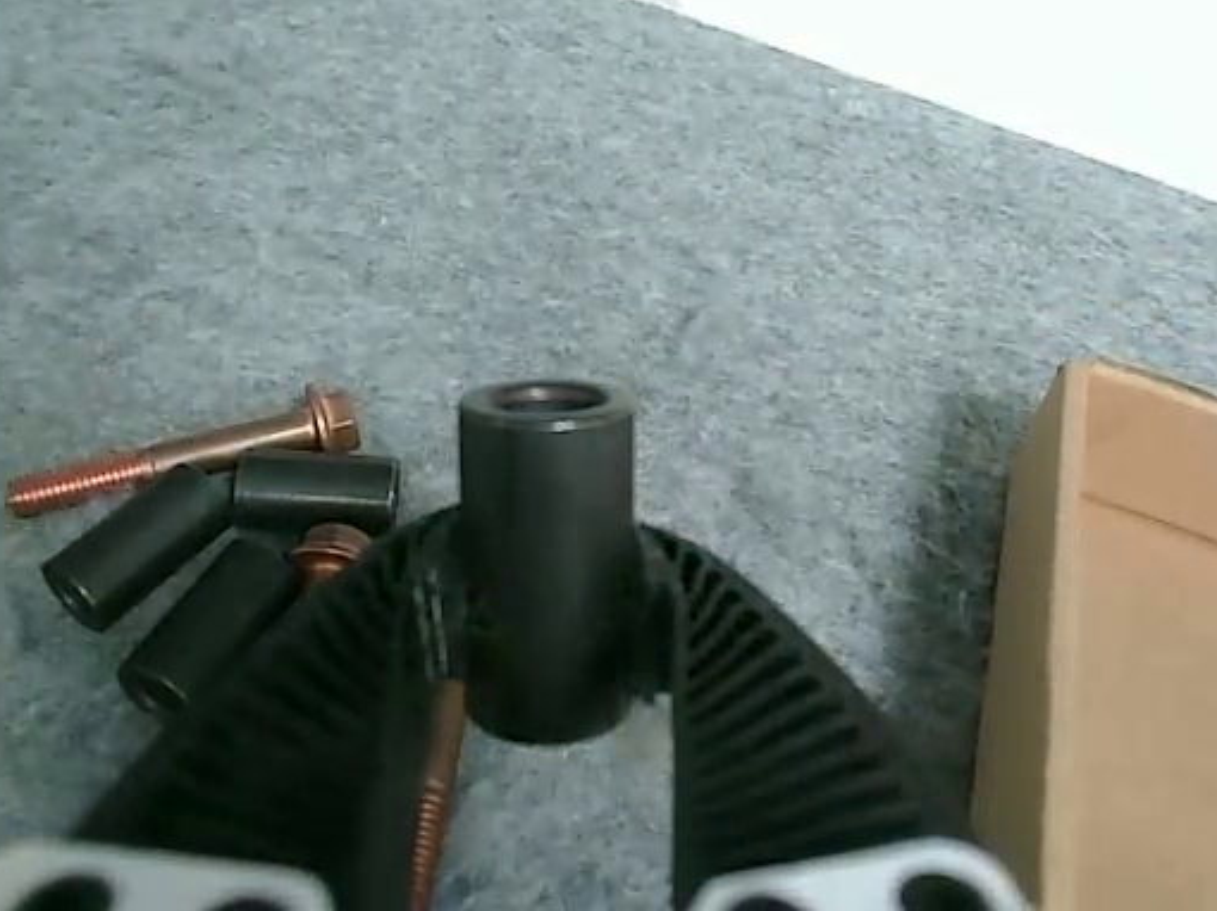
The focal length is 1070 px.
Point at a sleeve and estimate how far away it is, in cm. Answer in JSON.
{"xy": [542, 473], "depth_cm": 11.2}
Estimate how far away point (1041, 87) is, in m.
0.414
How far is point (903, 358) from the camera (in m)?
0.312
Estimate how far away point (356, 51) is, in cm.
39.1
